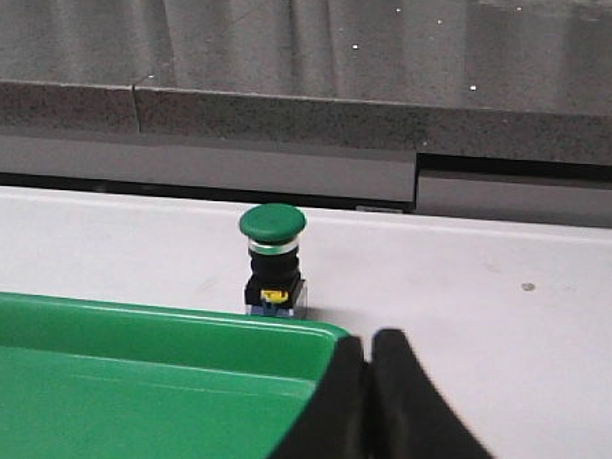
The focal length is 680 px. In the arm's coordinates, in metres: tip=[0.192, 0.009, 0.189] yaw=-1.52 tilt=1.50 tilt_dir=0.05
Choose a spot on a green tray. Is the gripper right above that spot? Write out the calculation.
Green tray: pixel (106, 422)
Where the gripper would land: below the picture
Gap right in the picture: about -0.133 m
Gap up in the picture: about 0.178 m
Picture right, in the arm's axes = (cos(yaw), sin(yaw)) = (cos(-1.52), sin(-1.52)) = (0.051, -0.999)
Picture up, in the arm's axes = (-sin(yaw), cos(yaw)) = (0.999, 0.051)
Move = gap right * picture right + gap up * picture up = -0.133 * (0.051, -0.999) + 0.178 * (0.999, 0.051) = (0.171, 0.142) m
Goal = tip + move = (0.192, 0.009) + (0.171, 0.142) = (0.363, 0.151) m
Distance to move = sqrt(0.171^2 + 0.142^2) = 0.222 m
Lined up (within 0.02 m)? 0.222 >= 0.02, so no
